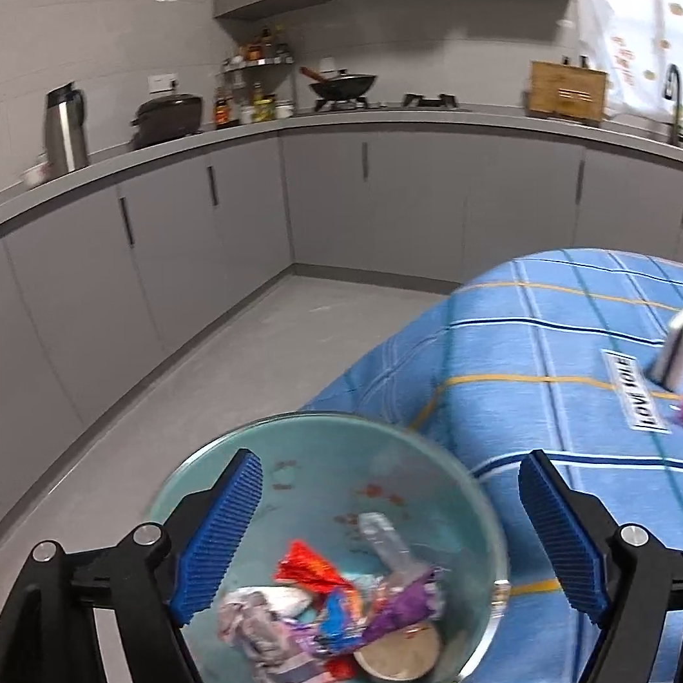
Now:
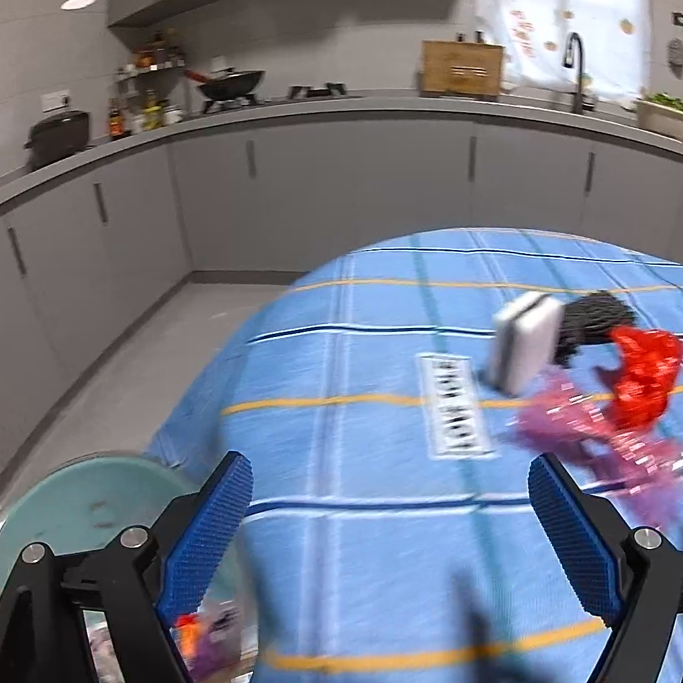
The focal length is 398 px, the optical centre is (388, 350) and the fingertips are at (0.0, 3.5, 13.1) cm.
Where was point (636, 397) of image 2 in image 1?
out of view
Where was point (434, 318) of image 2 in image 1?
[603, 323]
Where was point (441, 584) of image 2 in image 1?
[656, 517]
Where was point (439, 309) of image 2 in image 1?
[604, 317]
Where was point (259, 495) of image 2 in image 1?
[509, 449]
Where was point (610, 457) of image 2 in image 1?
out of view
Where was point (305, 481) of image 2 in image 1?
[548, 439]
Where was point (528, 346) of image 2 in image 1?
out of view
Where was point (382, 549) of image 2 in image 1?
[613, 491]
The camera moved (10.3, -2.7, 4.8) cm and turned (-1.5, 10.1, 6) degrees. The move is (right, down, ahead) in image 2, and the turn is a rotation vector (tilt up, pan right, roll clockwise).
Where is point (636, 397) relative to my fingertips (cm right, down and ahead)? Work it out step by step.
Same point in image 1: out of view, so can't triangulate
Estimated depth ≈ 22.3 cm
Right of the camera ≈ 16.3 cm
Down from the camera ≈ 3.1 cm
Offset = (right, down, depth) - fingertips = (16.3, 3.1, 22.3) - (0.0, 3.5, 13.1) = (16.3, -0.4, 9.2) cm
Would closing now pinch that exact spot? no
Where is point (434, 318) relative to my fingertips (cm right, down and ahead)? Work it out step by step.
Same point in image 1: (603, 323)
Lens distortion: too large to triangulate
Estimated depth ≈ 32.9 cm
Right of the camera = (x - centre x) · depth / focal length = (434 - 388) · 32.9 / 398 = 3.8 cm
Down from the camera = (y - centre y) · depth / focal length = (318 - 350) · 32.9 / 398 = -2.6 cm
Offset = (right, down, depth) - fingertips = (3.8, -2.6, 32.9) - (0.0, 3.5, 13.1) = (3.8, -6.1, 19.8) cm
Would closing now pinch that exact spot? no
